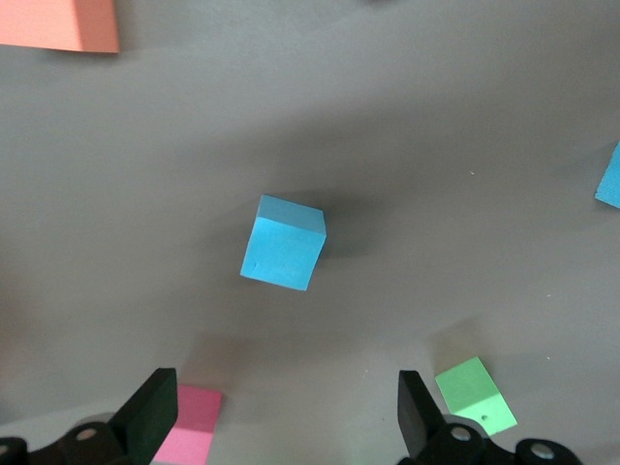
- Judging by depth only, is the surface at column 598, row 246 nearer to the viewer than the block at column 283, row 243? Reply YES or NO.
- NO.
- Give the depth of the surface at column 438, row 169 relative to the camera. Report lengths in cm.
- 36.1 cm, roughly.
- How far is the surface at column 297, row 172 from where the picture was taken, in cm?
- 35.6 cm or so.
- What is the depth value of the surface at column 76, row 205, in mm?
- 359 mm.
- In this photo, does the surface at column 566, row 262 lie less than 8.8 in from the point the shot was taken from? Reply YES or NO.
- NO.
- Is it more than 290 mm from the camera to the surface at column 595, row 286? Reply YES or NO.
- YES.
